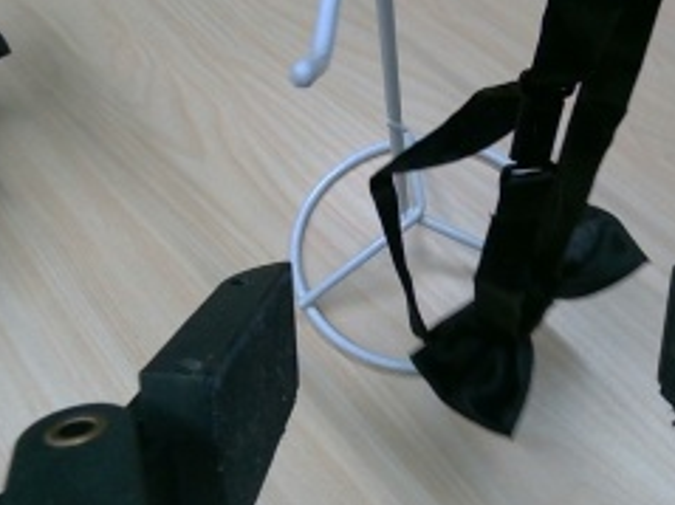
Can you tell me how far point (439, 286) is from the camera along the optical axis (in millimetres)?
302

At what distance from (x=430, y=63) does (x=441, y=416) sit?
21.9 cm

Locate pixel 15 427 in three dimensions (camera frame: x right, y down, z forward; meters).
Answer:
(-0.145, 0.080, 0.301)

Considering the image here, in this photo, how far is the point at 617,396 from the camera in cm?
26.0

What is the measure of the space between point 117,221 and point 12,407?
0.105 meters

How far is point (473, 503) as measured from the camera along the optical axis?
24.9 centimetres

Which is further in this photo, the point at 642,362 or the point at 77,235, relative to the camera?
the point at 77,235

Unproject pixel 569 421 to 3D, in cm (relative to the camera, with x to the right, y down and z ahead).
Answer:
(10.2, 7.5, 25.8)

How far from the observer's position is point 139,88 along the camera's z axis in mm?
401

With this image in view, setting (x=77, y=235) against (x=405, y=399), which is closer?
(x=405, y=399)

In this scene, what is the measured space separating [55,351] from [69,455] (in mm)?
277

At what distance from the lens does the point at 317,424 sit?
0.909ft

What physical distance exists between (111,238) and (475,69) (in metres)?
0.230

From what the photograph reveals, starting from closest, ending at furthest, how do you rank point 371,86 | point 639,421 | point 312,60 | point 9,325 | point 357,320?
point 312,60 < point 639,421 < point 357,320 < point 9,325 < point 371,86

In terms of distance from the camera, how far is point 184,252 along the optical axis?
0.335 meters

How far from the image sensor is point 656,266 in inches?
11.32

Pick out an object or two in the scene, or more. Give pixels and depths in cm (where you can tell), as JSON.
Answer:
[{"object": "bow tie", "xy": [521, 280]}, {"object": "table", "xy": [52, 213], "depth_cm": 36.2}]

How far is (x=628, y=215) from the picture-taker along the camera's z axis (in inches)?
11.97
